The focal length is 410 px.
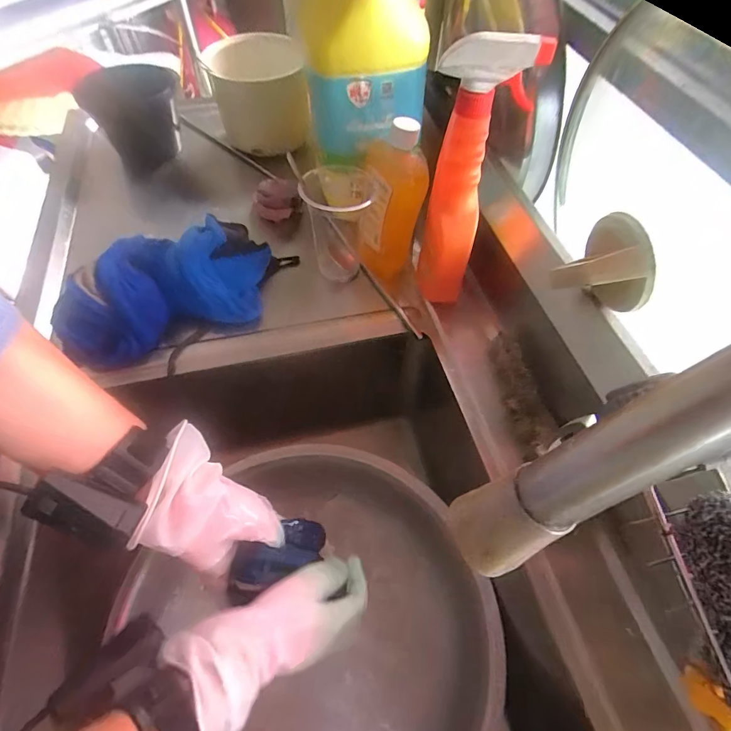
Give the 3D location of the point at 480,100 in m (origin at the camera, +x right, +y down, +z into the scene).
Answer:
(0.100, -0.231, 0.358)

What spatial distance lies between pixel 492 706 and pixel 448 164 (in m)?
0.543

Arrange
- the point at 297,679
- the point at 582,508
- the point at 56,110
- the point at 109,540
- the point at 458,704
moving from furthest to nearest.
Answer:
1. the point at 56,110
2. the point at 297,679
3. the point at 458,704
4. the point at 109,540
5. the point at 582,508

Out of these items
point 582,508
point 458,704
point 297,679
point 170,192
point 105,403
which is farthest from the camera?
point 170,192

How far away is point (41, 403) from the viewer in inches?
11.46

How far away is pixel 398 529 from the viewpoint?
53.1 cm

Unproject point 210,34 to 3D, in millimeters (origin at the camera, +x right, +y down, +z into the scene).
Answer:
(-514, -1095, 1361)

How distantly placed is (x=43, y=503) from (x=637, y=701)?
528 mm

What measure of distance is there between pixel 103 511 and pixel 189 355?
0.678ft

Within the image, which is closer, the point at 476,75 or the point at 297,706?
the point at 476,75

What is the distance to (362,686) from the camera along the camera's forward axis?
18.45 inches

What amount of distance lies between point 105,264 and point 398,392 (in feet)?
1.289

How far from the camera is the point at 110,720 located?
245mm

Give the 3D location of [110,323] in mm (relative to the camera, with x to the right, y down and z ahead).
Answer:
(-271, -44, 437)

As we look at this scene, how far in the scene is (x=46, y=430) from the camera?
0.292m

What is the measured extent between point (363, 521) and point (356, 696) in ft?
0.606

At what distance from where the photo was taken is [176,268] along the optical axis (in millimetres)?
467

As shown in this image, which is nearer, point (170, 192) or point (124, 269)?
point (124, 269)

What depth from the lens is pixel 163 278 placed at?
46.3 cm

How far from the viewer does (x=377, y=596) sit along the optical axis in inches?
20.22

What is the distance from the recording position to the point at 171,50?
1.589 meters

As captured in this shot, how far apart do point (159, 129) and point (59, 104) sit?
0.952 metres

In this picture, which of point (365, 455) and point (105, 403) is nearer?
point (105, 403)
